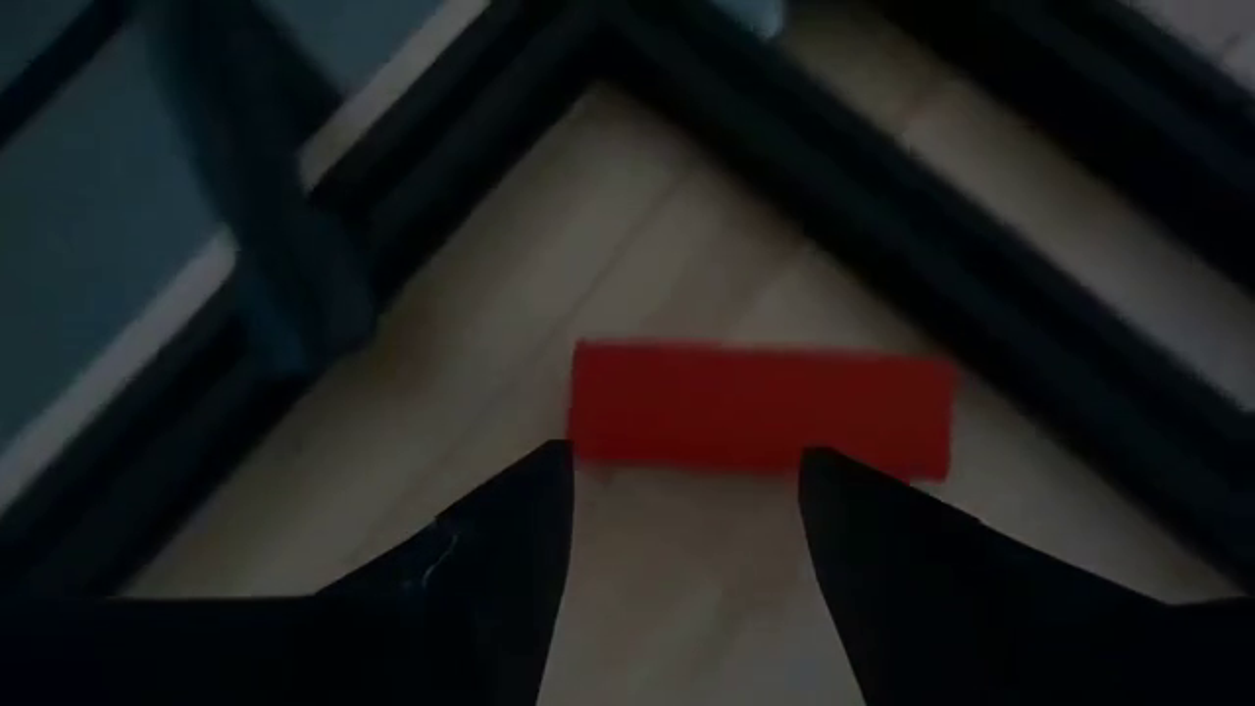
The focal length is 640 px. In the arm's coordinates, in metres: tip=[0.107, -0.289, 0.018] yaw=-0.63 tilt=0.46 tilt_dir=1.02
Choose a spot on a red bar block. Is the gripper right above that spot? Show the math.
Red bar block: at (761, 408)
Going straight down, the gripper lands at: (691, 460)
Error right in the image ~ 0.014 m
Error up in the image ~ 0.010 m
Image right, in the arm's axes = (cos(yaw), sin(yaw)) = (cos(-0.63), sin(-0.63)) = (0.808, -0.589)
Image up, in the arm's axes = (-sin(yaw), cos(yaw)) = (0.589, 0.808)
Move = error right * image right + error up * image up = 0.014 * (0.808, -0.589) + 0.010 * (0.589, 0.808) = (0.017, 0.000) m
Goal = tip + move = (0.107, -0.289) + (0.017, 0.000) = (0.124, -0.289) m
Distance to move = sqrt(0.017**2 + 0.000**2) = 0.017 m
Lined up (within 0.02 m)? 0.017 < 0.02, so yes
